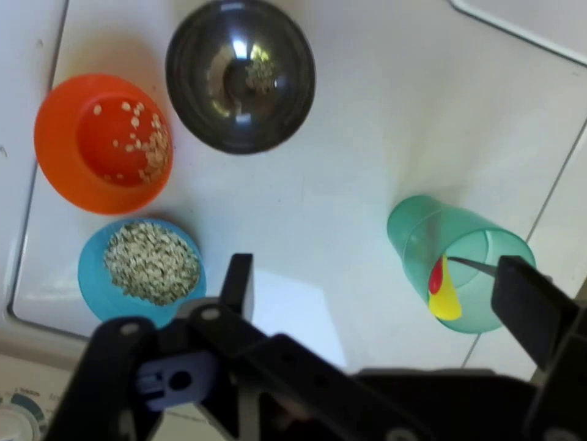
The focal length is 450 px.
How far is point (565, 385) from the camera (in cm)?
8.3
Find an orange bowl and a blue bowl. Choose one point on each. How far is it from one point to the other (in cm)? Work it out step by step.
Orange bowl: pixel (103, 141), depth ≈ 42.8 cm
Blue bowl: pixel (111, 305), depth ≈ 45.5 cm
Offset in the image plane ≈ 16.1 cm
Depth offset = 45.5 − 42.8 = 2.7 cm
Total distance = √(offset in the image plane² + depth offset²) = √(16.1² + 2.7²) = 16.3 cm
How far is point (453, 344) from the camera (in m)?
0.520
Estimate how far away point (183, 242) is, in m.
0.446
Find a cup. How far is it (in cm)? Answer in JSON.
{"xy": [435, 230], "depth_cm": 35.9}
